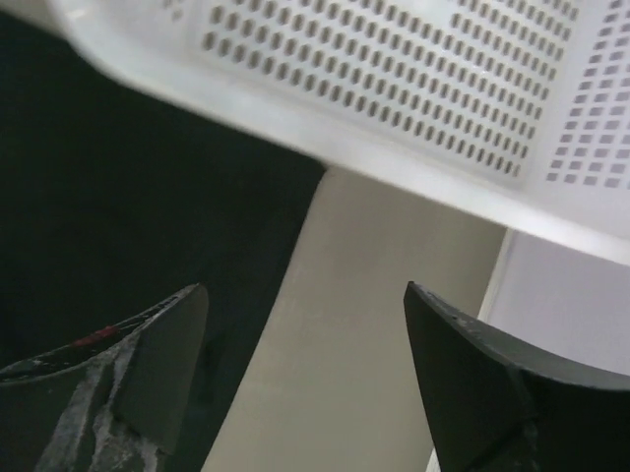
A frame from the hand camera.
How far is it from the fingertips to the black fabric near (134, 201)? -> 148 mm
need to line the fingers up with the white basket near (541, 122), which way, left or right? -> right
fingertips to the white basket near (541, 122), forward component along the gripper's pointing direction only? -> 186 mm
